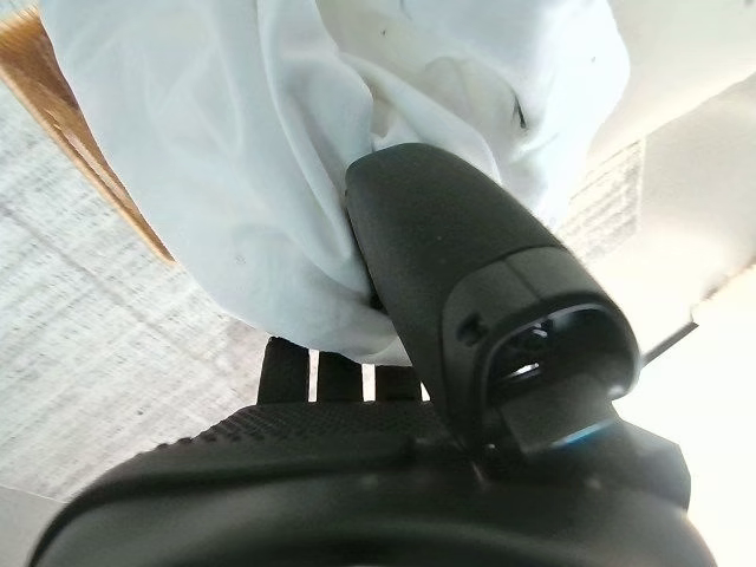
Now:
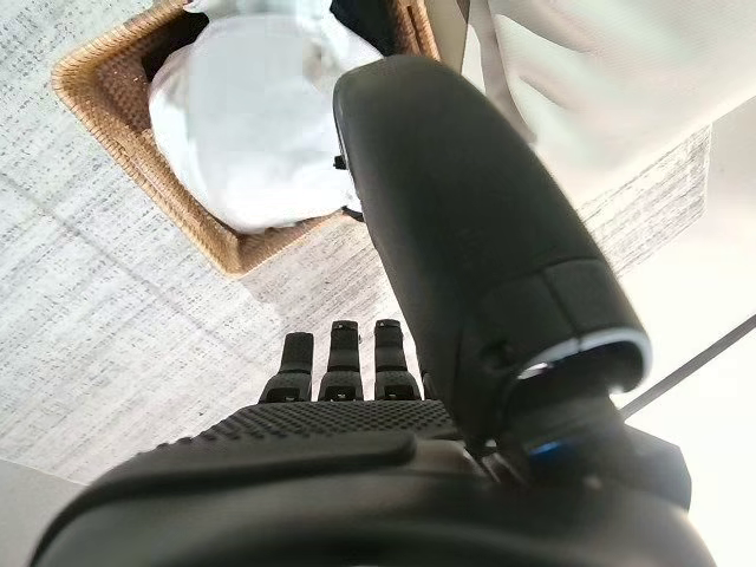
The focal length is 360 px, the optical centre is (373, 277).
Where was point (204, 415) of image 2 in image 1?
[144, 414]
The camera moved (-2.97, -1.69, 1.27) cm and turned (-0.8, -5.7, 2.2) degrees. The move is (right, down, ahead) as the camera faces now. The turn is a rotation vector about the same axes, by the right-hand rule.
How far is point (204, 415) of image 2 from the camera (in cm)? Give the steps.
Match in image 1: (144, 414)
Lens distortion: small
Corrected for the turn = (144, 414) rotated by (0.8, 5.7, -2.2) degrees = (197, 409)
Disparity in x = 197 − 204 = -7 px, too small to triangulate
Depth by eye ≈ 117.9 cm
